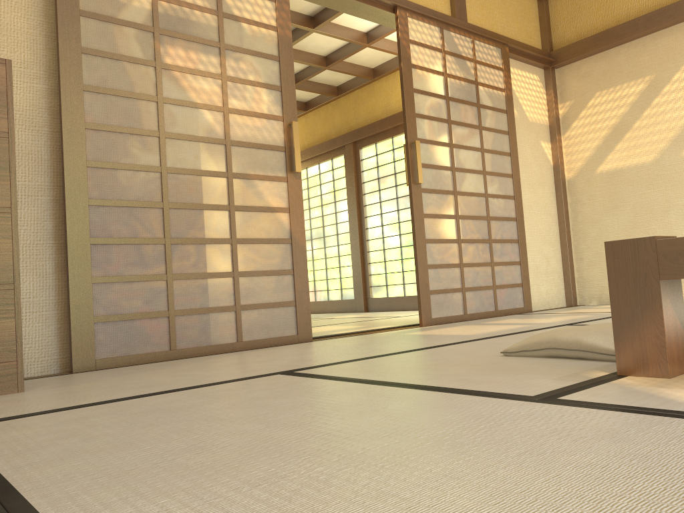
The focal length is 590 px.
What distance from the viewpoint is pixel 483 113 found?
473cm

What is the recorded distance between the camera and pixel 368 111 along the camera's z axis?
24.8 feet

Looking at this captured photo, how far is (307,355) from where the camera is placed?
2.65 metres

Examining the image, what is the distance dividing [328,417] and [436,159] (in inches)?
130

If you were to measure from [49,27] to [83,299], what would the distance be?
1.30 m

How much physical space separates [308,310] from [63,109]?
5.39ft

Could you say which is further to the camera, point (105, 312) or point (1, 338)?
point (105, 312)

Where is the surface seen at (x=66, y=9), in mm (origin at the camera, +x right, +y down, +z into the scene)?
(-1277, -1144, 2745)

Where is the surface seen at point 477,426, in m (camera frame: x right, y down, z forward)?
(0.25, 0.32, 1.10)

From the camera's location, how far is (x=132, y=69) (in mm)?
2929

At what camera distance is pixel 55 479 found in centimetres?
95

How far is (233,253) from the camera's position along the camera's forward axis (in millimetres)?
3181

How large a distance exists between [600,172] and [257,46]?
3373 millimetres

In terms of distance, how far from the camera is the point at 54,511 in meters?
0.80

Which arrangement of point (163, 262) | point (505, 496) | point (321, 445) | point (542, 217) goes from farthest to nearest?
point (542, 217)
point (163, 262)
point (321, 445)
point (505, 496)

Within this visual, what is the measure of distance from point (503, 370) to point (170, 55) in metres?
2.33

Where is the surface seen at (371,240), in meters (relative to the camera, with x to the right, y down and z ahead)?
(0.37, -0.21, 7.59)

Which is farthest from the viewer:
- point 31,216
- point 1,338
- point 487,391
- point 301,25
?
point 301,25

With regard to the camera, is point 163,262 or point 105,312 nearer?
point 105,312

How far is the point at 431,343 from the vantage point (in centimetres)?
279

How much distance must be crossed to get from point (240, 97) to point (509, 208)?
99.1 inches

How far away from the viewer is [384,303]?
7.38m

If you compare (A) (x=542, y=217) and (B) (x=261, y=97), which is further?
(A) (x=542, y=217)
